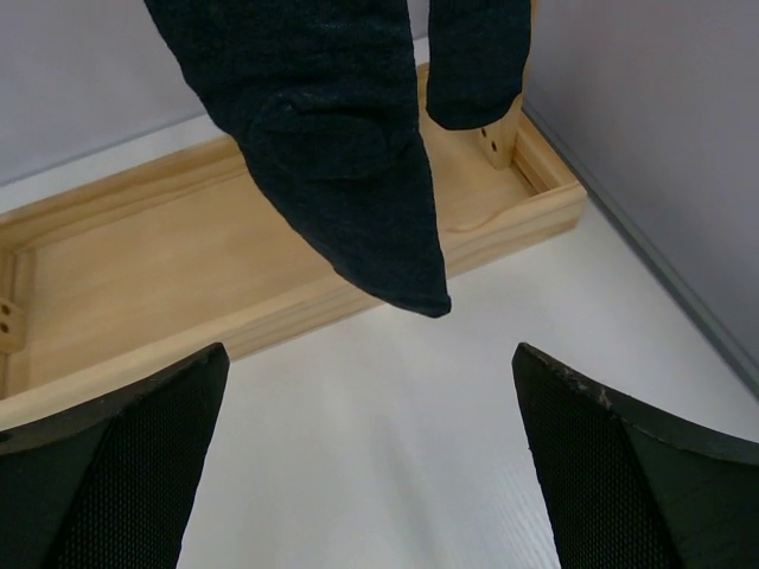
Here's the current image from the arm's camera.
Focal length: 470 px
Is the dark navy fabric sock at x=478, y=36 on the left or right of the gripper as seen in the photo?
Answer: Right.
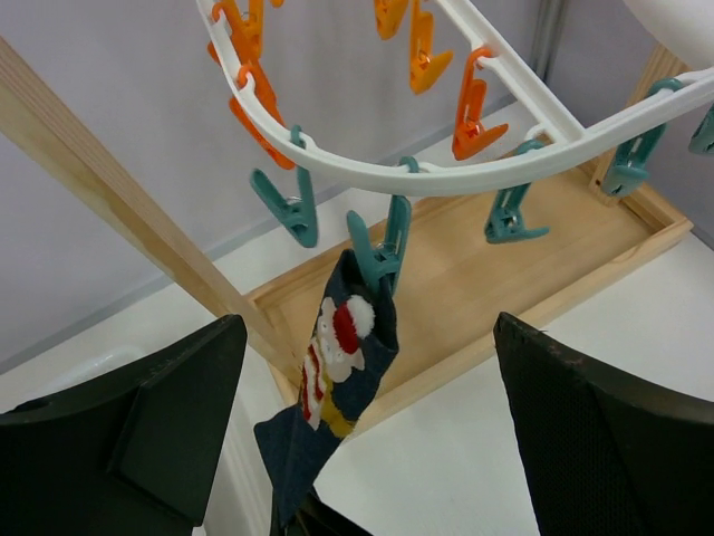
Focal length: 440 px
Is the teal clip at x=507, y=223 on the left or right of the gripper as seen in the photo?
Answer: Right.
